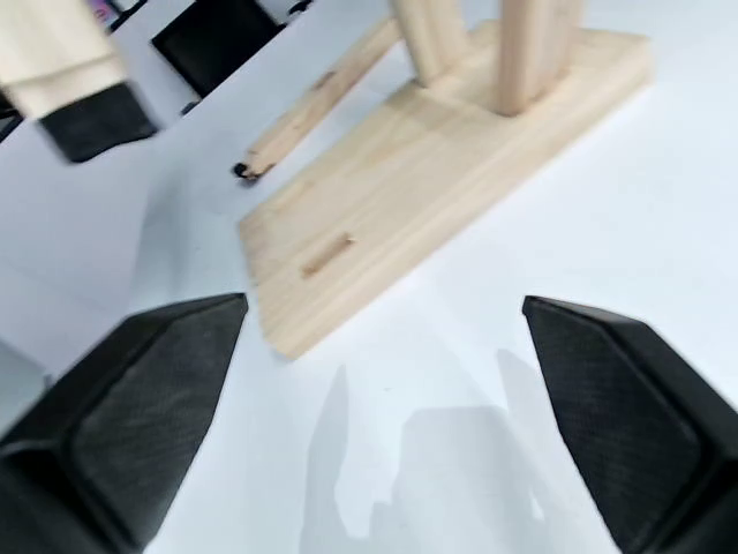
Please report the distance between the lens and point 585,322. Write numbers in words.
three inches
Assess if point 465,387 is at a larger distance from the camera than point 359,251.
no
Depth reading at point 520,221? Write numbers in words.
seven inches
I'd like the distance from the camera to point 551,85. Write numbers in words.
seven inches
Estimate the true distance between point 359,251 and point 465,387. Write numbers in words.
three inches
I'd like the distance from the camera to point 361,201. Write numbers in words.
eight inches
